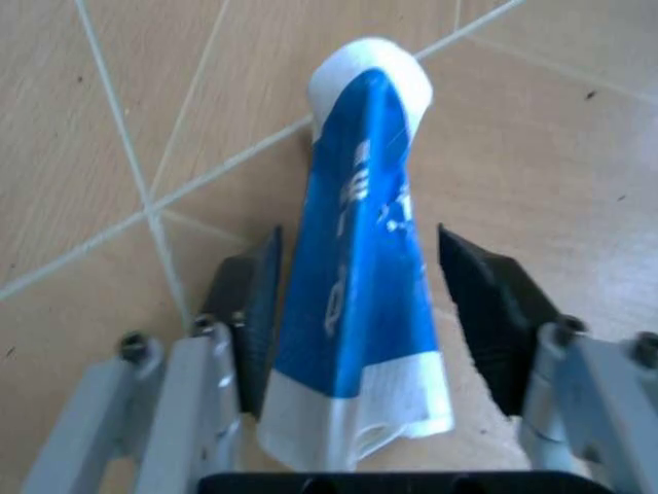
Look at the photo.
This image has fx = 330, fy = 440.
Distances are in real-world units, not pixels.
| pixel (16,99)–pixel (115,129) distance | 5.0 centimetres. |
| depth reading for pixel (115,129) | 16.9 centimetres. |
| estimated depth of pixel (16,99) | 16.7 centimetres. |
